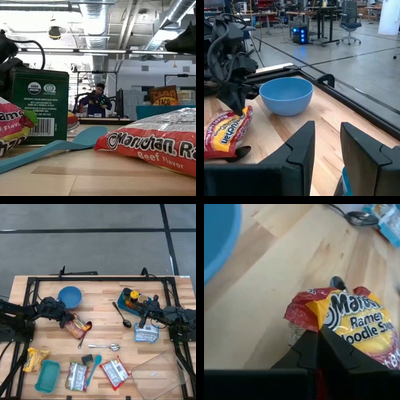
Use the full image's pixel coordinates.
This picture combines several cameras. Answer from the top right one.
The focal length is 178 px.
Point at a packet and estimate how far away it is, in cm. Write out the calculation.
Location: (219, 133)
Endpoints: (206, 125), (242, 140)
Size in pixels = √((242 − 206)² + (140 − 125)²) = 39 px
Physical size ≈ 8.5 cm
Depth = focal length × physical size ÷ size in pixels = 178 × 8.5 ÷ 39 = 38.8 cm
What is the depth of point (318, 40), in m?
5.275
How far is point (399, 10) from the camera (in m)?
5.408
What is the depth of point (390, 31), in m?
5.695
